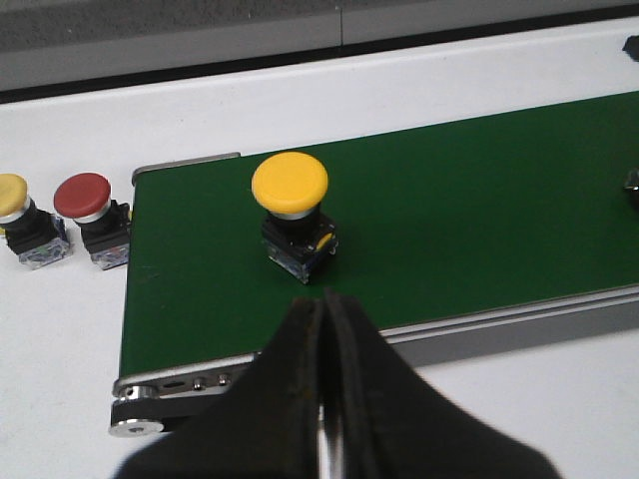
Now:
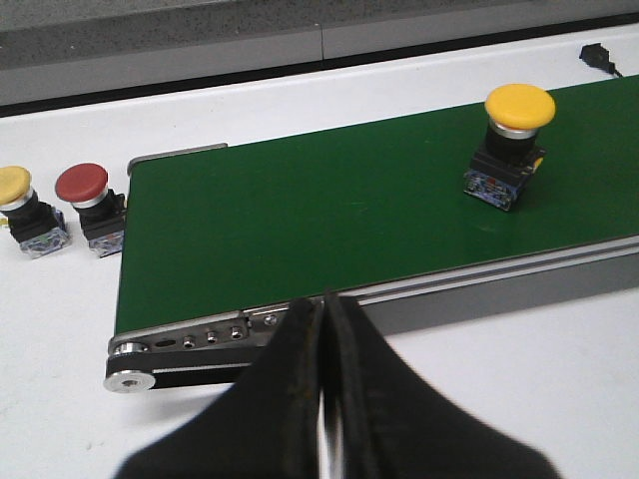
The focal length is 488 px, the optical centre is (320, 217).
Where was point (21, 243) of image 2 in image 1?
[20, 255]
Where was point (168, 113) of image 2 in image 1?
[174, 104]
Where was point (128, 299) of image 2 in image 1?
[133, 336]
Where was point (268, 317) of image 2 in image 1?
hidden
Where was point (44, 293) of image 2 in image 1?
[45, 308]
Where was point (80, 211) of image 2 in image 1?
[81, 225]
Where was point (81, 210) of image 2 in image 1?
[82, 224]
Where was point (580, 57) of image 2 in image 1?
[624, 49]
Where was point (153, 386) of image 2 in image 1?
[161, 431]
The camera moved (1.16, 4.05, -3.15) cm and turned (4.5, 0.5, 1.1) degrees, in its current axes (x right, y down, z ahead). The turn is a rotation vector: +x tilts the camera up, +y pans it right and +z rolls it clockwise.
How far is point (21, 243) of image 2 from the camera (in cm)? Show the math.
In image 1: (20, 255)
Lens distortion: small
With the camera's turn undone = (20, 255) rotated by (-4.5, -0.5, -1.1) degrees = (12, 300)
Parallax in y = 300 - 243 = 57 px
Pixels from centre = 300 - 217 = 83 px
Depth = (focal length * move down - pixels from centre * move ahead) / parallax = (488 * 4.05 - 83 * (-3.15)) / 57 = (1976.4 - (-261.45)) / 57 = 2237.85 / 57 = 39.3 cm
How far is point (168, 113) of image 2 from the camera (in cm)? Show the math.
In image 1: (174, 104)
Lens distortion: small
With the camera's turn undone = (174, 104) rotated by (-4.5, -0.5, -1.1) degrees = (170, 146)
Parallax in y = 146 - 113 = 33 px
Pixels from centre = 146 - 217 = -71 px
Depth = (focal length * move down - pixels from centre * move ahead) / parallax = (488 * 4.05 - (-71) * (-3.15)) / 33 = (1976.4 - 223.65) / 33 = 1752.75 / 33 = 53.1 cm
